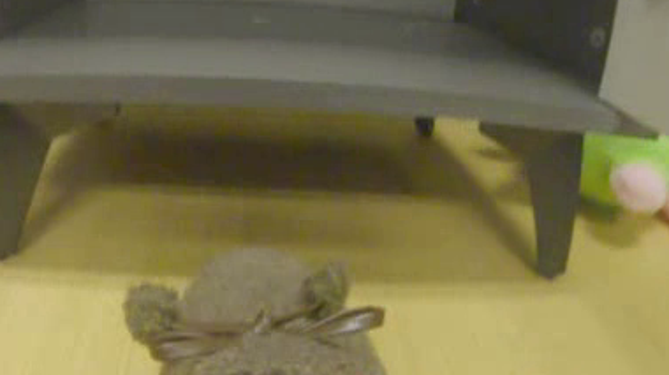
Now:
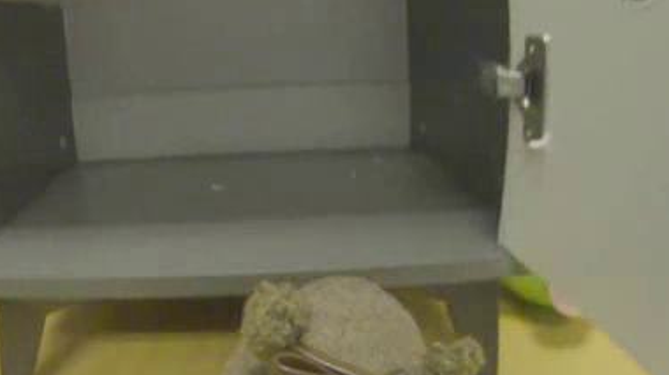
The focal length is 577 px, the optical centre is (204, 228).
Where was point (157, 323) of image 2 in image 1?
[169, 177]
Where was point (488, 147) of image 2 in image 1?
[574, 8]
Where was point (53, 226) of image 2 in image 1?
[67, 42]
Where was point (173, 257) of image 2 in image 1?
[226, 70]
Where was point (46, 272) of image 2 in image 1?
[60, 73]
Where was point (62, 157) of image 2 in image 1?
out of view
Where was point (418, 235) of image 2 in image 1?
[504, 82]
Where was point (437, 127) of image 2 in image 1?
out of view
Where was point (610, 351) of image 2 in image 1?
[657, 257]
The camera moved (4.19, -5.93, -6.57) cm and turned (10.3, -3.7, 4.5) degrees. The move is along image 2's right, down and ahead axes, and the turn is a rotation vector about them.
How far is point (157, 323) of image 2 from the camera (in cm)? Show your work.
Same point in image 1: (169, 177)
Lens distortion: too large to triangulate
Estimated depth ≈ 49.4 cm
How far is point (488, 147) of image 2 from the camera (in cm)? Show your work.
Same point in image 1: (574, 8)
Lens distortion: too large to triangulate
Estimated depth ≈ 36.2 cm
